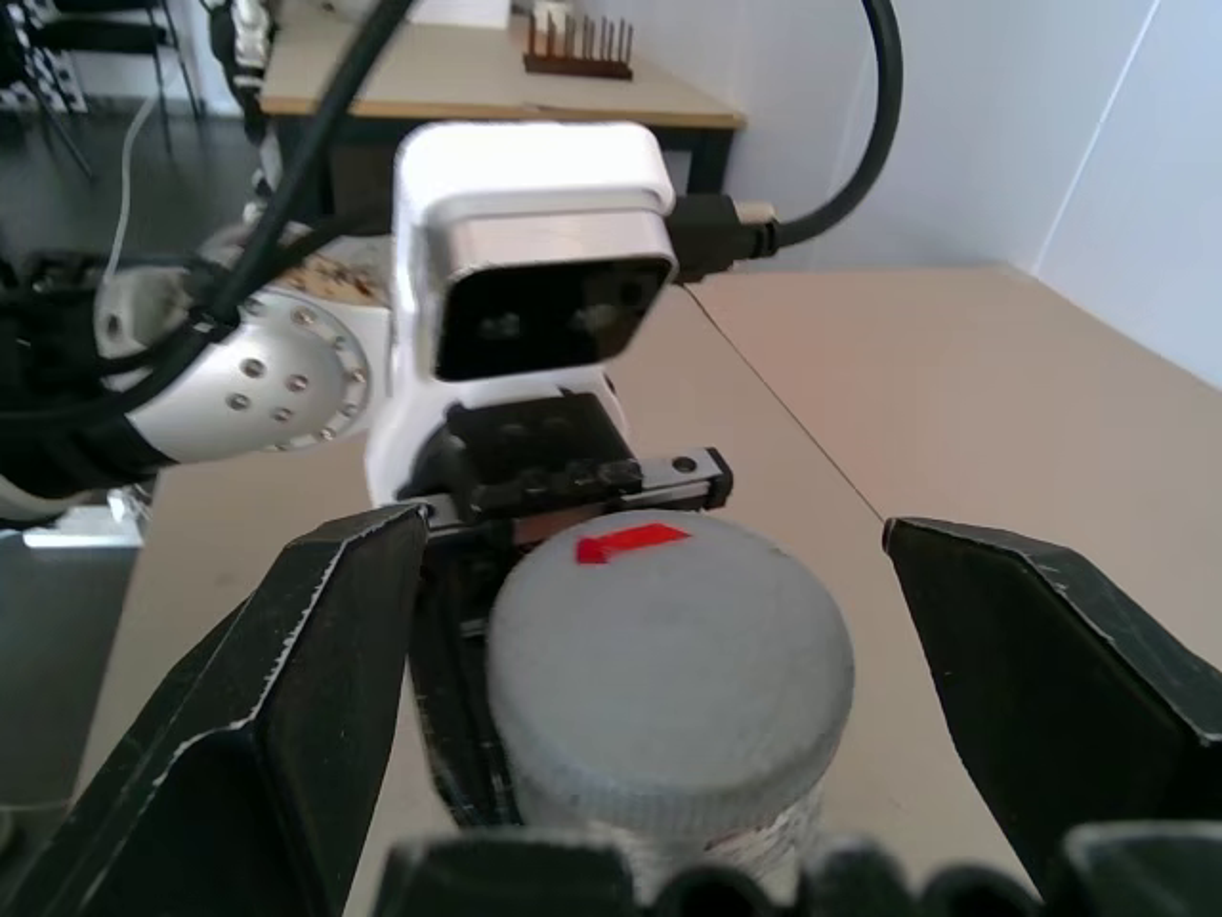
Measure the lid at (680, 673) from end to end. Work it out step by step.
Actual size ≈ 4.5 cm
Opposite edges: (489, 673), (852, 673)
Apparent size = 852 - 489 = 363 px
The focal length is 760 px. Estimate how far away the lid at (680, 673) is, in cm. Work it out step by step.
Distance = focal length · actual size / apparent size = 760 · 4.5 / 363 = 9.4 cm
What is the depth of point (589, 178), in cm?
12.3
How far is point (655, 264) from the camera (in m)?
0.129
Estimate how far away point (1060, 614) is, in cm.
6.9
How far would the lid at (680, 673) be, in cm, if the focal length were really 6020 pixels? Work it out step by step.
Distance = focal length · actual size / apparent size = 6020 · 4.5 / 363 = 74.6 cm
